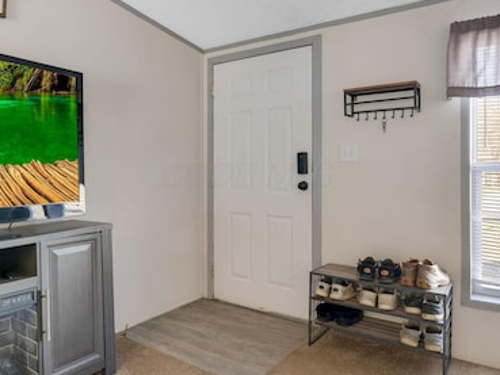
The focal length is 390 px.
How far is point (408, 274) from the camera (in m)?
2.28
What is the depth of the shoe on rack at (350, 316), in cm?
255.3
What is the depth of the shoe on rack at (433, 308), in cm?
219.3
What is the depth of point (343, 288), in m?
2.52
